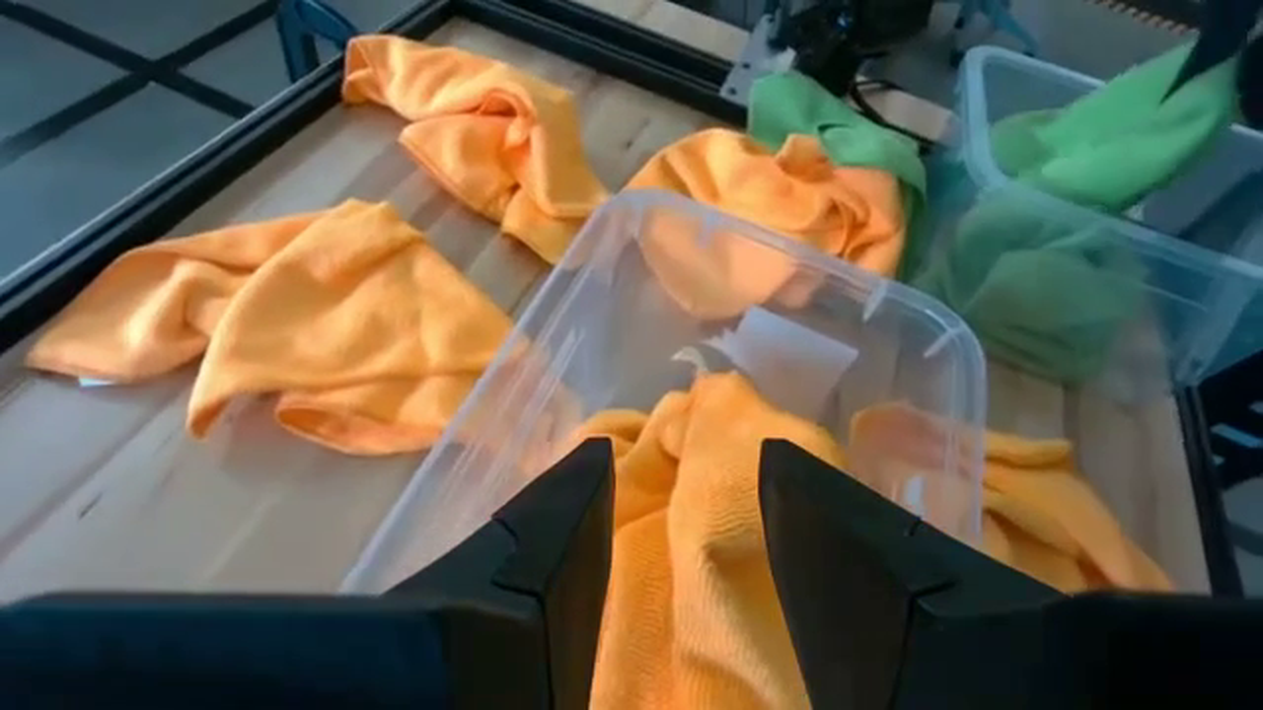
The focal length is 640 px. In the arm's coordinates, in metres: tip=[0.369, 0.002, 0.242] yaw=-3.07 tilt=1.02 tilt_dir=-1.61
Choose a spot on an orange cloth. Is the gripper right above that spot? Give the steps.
Orange cloth: at (330, 316)
Going straight down, the gripper lands: below the image
Gap right in the image ≈ -0.159 m
Gap up in the image ≈ 0.203 m
Image right, in the arm's axes = (cos(yaw), sin(yaw)) = (cos(-3.07), sin(-3.07)) = (-0.997, -0.072)
Image up, in the arm's axes = (-sin(yaw), cos(yaw)) = (0.072, -0.997)
Move = gap right × image right + gap up × image up = -0.159 × (-0.997, -0.072) + 0.203 × (0.072, -0.997) = (0.173, -0.191) m
Goal = tip + move = (0.369, 0.002) + (0.173, -0.191) = (0.542, -0.189) m
Length of the move = √(0.173² + (-0.191)²) = 0.258 m
Lined up (within 0.02 m)? 0.258 ≥ 0.02, so no
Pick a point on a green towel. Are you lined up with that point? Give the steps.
Green towel: at (1037, 273)
Going straight down, the gripper lands: below the image
Gap right in the image ≈ 0.287 m
Gap up in the image ≈ 0.254 m
Image right, in the arm's axes = (cos(yaw), sin(yaw)) = (cos(-3.07), sin(-3.07)) = (-0.997, -0.072)
Image up, in the arm's axes = (-sin(yaw), cos(yaw)) = (0.072, -0.997)
Move = gap right × image right + gap up × image up = 0.287 × (-0.997, -0.072) + 0.254 × (0.072, -0.997) = (-0.268, -0.274) m
Goal = tip + move = (0.369, 0.002) + (-0.268, -0.274) = (0.101, -0.272) m
Length of the move = √((-0.268)² + (-0.274)²) = 0.383 m
Lined up (within 0.02 m)? 0.383 ≥ 0.02, so no
